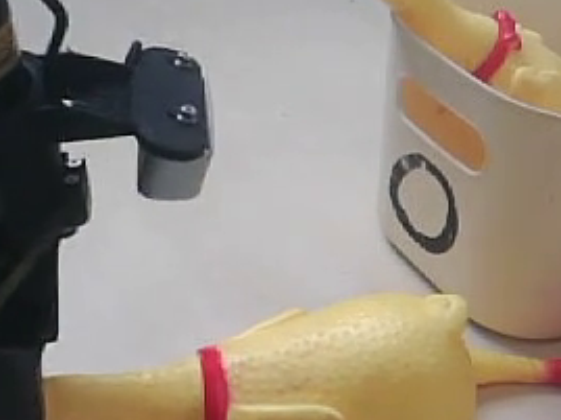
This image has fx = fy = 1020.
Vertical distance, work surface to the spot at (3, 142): 7.5 in
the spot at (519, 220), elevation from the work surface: 3.2 in
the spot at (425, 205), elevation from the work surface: 2.0 in
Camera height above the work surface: 14.3 in
